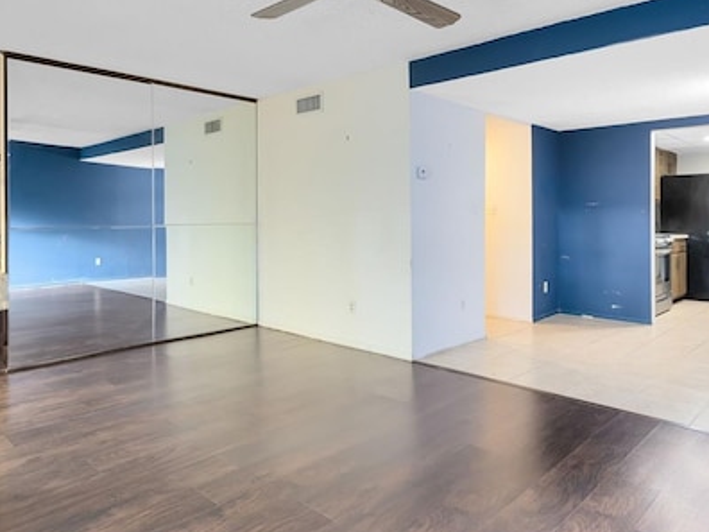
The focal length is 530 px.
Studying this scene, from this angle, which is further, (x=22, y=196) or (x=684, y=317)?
(x=684, y=317)

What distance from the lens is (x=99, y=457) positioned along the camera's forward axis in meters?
2.84

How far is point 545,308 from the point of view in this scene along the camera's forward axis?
21.4ft

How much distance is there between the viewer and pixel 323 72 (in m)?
4.72

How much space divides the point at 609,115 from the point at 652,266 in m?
1.82

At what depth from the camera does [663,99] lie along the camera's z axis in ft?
15.7

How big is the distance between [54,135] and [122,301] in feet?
5.75

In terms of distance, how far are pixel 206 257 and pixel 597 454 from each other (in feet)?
14.5

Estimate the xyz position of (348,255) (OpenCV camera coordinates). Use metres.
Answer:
(-0.06, -0.12, 5.11)

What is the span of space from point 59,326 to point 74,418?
2211 mm

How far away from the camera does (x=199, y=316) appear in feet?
20.3

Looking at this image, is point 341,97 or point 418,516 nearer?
point 418,516

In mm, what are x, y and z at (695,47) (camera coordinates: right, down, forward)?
(2194, -1411, 3298)

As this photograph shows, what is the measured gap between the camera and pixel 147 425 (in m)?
3.27

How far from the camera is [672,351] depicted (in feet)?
16.1

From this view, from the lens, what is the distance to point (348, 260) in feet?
16.8

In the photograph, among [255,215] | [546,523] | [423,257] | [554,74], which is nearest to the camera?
[546,523]

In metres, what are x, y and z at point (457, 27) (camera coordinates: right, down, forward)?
(0.72, -1.66, 3.56)

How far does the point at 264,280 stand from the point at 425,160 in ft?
7.83

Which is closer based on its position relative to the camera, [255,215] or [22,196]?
[22,196]

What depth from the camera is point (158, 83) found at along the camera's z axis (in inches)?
198

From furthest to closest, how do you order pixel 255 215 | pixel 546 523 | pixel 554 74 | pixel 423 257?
pixel 255 215 → pixel 423 257 → pixel 554 74 → pixel 546 523

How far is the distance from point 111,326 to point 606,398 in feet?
14.9
